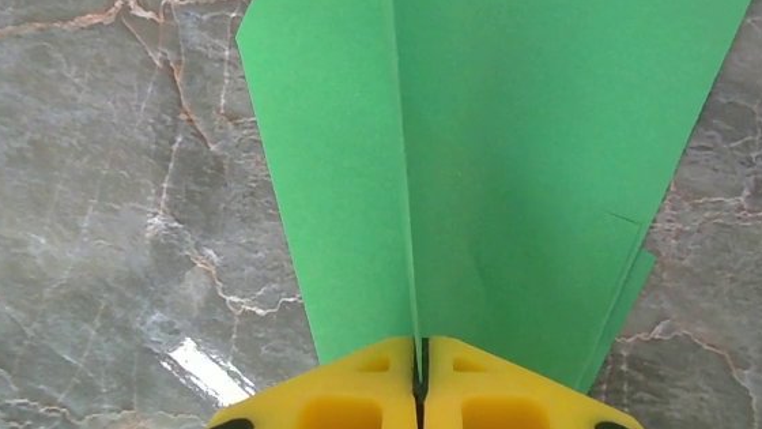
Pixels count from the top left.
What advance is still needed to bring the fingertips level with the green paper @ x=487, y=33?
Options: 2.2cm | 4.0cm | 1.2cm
4.0cm
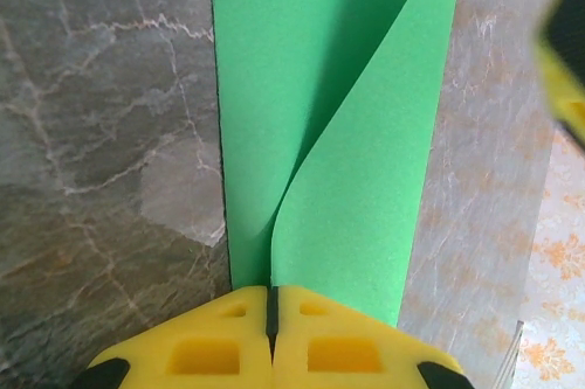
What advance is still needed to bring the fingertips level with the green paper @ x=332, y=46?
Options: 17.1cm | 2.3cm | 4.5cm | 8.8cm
2.3cm
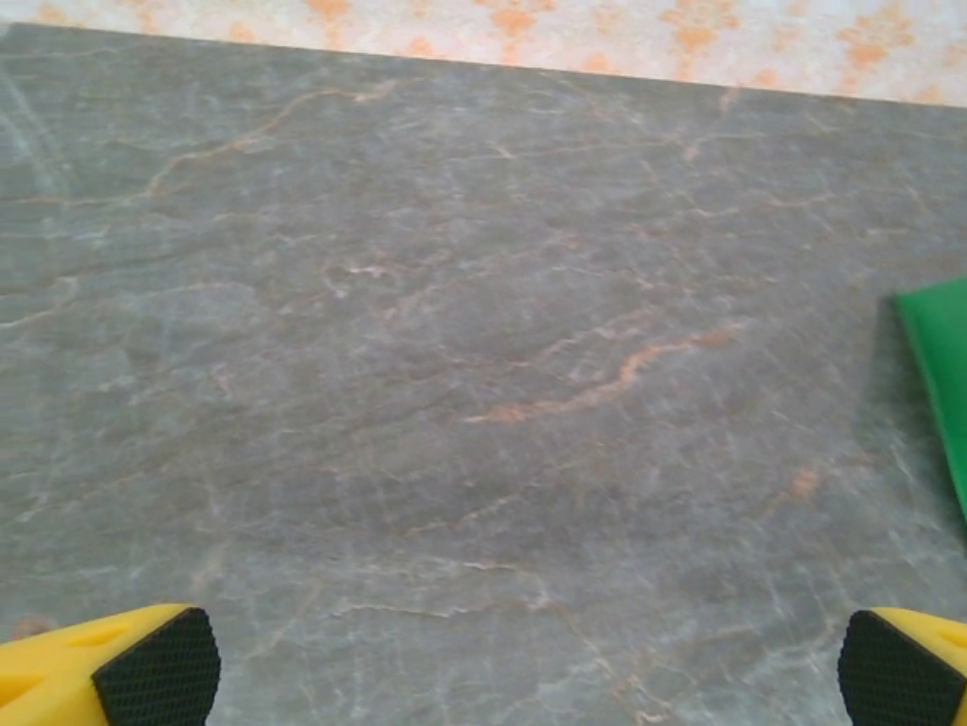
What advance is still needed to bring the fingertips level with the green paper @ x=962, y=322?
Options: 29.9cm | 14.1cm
29.9cm
